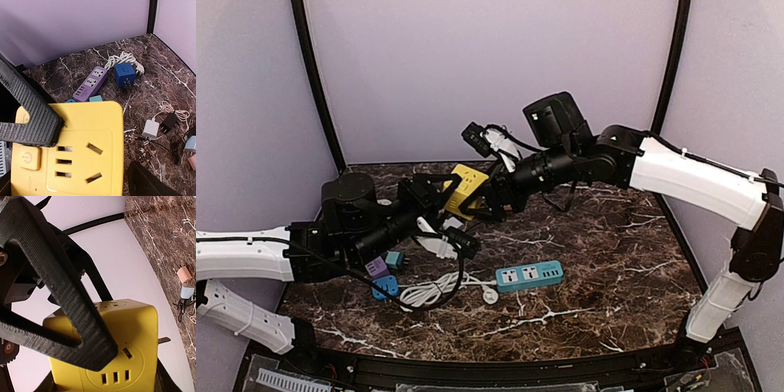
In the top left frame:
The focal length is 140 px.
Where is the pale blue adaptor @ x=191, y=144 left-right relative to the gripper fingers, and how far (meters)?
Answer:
Probably 0.32 meters to the right.
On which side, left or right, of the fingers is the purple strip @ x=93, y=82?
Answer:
Should be right.
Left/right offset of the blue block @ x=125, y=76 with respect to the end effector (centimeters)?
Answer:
Best guess: 15 centimeters to the right.
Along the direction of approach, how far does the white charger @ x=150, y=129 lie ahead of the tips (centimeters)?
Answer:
Something like 22 centimeters.
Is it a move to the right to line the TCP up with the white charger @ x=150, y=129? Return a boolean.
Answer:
true
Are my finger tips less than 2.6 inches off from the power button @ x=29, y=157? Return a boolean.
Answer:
true
